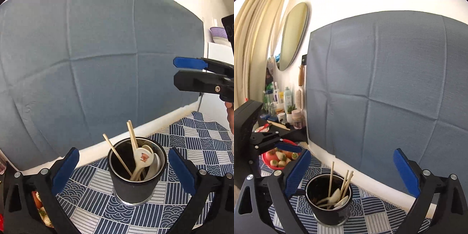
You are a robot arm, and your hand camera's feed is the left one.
Q: What's the distance to the checked cloth at <195, 144> from the camera position (centimetres)?
A: approximately 36.2 cm
Q: distance from camera to the cup at <136, 187> (centimetres)?
A: approximately 14.5 cm
Q: I'd like to know the distance between the checked cloth at <195, 144> and the cup at <136, 187>. (Unit: centimetres)
A: approximately 36.6 cm
Q: What's the camera depth reading for the spot at <148, 88> (centimetres)?
A: approximately 39.8 cm
Q: Estimate, in the real 3D scene, the distance from the spot at <142, 152> to the spot at <99, 74>. (Unit: centimetres)
A: approximately 23.0 cm
Q: checking depth order, the spot at <181, 112> or the spot at <82, 180> nearer the camera?
A: the spot at <82, 180>
Q: Say whether the spot at <142, 152> is located less than 13 cm from the camera that shot this.
A: no
